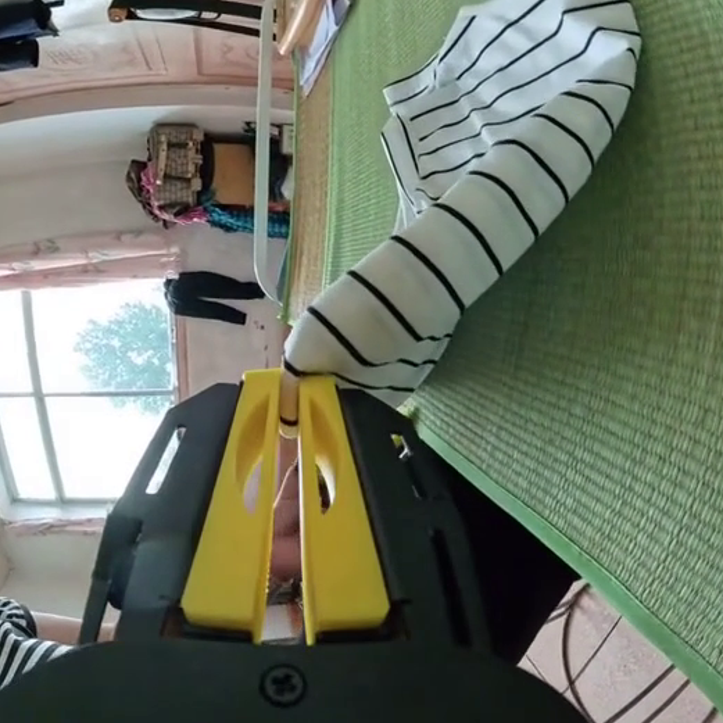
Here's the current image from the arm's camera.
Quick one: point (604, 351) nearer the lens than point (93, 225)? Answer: Yes
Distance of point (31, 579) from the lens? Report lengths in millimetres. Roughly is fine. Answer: 2724 mm
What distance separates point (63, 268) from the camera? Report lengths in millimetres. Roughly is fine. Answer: 2308 mm
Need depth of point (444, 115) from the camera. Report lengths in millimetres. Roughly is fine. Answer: 297 mm
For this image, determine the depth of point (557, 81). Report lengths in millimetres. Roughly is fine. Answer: 187 mm
